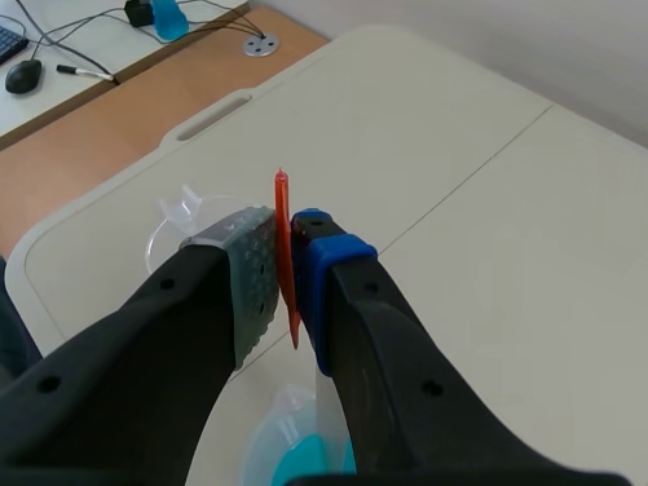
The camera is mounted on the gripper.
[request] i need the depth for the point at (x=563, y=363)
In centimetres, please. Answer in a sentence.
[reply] The point at (x=563, y=363) lies at roughly 38.7 centimetres from the camera.
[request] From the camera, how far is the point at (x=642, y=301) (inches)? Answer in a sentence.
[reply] The range from the camera to the point at (x=642, y=301) is 16.0 inches.
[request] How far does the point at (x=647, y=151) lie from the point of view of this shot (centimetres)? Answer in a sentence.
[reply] The depth of the point at (x=647, y=151) is 49.1 centimetres.
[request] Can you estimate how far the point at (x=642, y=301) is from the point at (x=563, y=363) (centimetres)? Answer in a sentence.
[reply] The point at (x=563, y=363) and the point at (x=642, y=301) sit about 9.0 centimetres from each other.
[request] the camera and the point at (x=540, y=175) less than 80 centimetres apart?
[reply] yes
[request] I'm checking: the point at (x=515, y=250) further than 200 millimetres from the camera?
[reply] yes
